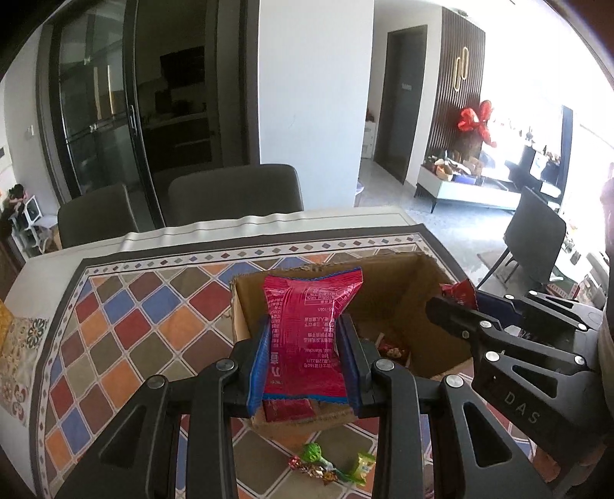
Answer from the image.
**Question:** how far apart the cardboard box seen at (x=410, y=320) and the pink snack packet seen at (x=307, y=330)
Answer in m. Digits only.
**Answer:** 0.254

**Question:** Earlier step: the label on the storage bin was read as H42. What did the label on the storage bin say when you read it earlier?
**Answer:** The storage bin's label said H42.

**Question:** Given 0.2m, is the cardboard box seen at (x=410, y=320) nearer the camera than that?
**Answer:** Nope.

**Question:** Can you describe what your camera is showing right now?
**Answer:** My black gripper is holding a shiny pink packet above an open cardboard box on a table with a colourful diamond-patterned top, with chairs and a bright room behind it.

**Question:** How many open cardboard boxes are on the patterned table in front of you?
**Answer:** Just one.

